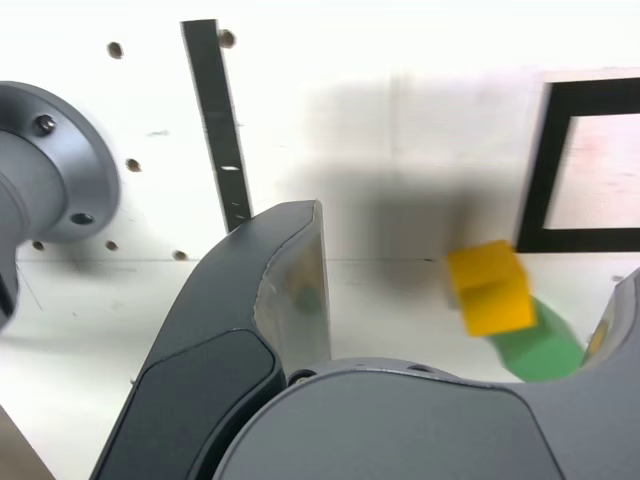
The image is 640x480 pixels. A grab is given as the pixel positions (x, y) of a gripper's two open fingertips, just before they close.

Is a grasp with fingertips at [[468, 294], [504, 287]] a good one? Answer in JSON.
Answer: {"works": false, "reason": "too_narrow"}

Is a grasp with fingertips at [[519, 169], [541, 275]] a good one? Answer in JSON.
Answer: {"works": false, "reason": "slips"}

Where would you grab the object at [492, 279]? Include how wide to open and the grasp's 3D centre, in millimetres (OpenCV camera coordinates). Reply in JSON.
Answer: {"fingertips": [[442, 295], [531, 262]], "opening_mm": 57, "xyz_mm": [108, 25, 249]}

